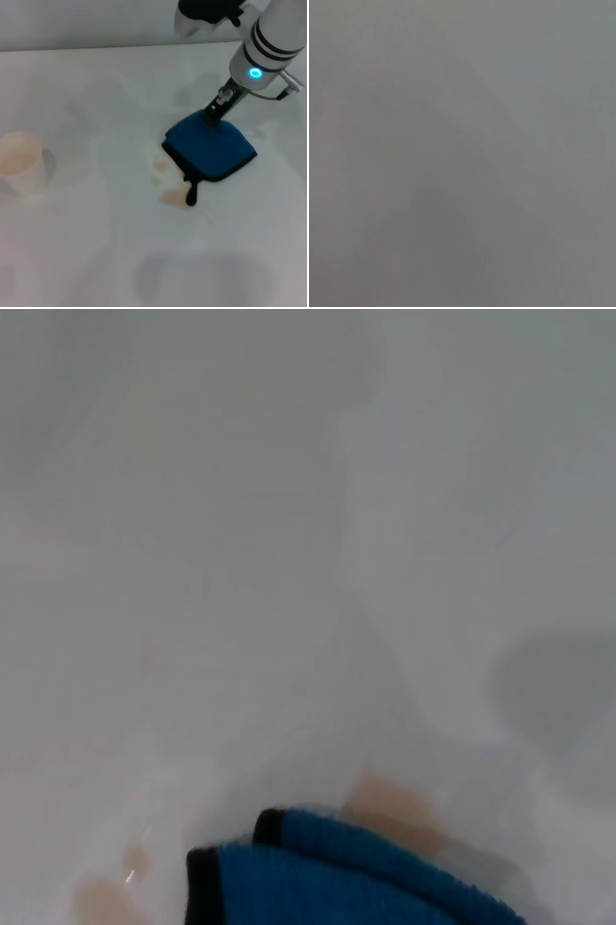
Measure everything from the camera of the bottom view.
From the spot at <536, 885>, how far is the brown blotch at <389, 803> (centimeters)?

Roughly 4.7 centimeters.

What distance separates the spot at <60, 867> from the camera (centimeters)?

Roughly 23.1 centimeters.

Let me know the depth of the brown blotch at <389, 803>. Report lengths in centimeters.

Roughly 22.8 centimeters.

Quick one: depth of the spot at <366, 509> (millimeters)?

Roughly 249 millimeters.

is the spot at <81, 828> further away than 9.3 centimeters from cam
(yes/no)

Yes.

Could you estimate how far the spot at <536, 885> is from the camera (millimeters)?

Roughly 221 millimeters.

